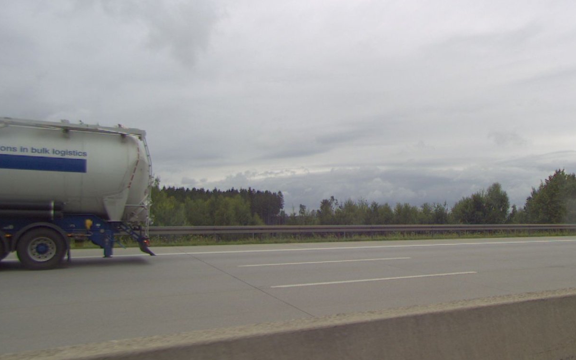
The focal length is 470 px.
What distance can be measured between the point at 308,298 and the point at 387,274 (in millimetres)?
3412

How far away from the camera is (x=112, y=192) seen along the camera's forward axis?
13626 mm

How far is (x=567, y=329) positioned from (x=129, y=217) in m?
12.9

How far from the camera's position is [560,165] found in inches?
1622

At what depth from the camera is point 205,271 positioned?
11.8 metres

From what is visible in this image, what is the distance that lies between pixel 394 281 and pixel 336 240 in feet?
33.9

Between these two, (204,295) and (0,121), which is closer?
(204,295)

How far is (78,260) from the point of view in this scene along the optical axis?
13.9 meters

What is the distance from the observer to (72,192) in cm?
1329

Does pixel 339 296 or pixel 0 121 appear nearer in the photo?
pixel 339 296

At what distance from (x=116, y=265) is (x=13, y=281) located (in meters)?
2.51

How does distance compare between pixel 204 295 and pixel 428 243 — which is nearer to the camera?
pixel 204 295

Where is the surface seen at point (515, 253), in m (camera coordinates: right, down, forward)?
(8.30, 2.56, 16.15)

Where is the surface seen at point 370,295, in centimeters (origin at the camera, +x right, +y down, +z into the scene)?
(159, 213, 882)

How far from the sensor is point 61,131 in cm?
1334

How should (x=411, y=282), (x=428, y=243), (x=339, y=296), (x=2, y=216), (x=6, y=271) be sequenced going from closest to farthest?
1. (x=339, y=296)
2. (x=411, y=282)
3. (x=6, y=271)
4. (x=2, y=216)
5. (x=428, y=243)

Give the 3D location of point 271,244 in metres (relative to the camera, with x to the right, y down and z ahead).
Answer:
(-0.60, 2.45, 18.55)

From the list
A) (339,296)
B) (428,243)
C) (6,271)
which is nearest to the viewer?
(339,296)

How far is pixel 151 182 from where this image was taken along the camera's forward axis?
1392 cm

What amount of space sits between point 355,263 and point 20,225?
29.2 ft

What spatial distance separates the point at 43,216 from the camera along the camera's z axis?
1328 centimetres

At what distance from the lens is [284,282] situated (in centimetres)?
1028

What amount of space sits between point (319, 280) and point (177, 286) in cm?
302
